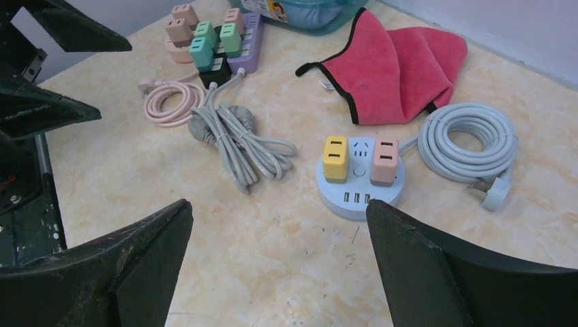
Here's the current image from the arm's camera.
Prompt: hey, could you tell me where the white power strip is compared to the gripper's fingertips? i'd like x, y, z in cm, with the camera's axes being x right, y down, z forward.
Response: (7.2, 1.7, 20.4)

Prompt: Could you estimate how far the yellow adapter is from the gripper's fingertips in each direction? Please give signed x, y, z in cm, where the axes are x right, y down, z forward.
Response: (5.7, -3.5, 18.5)

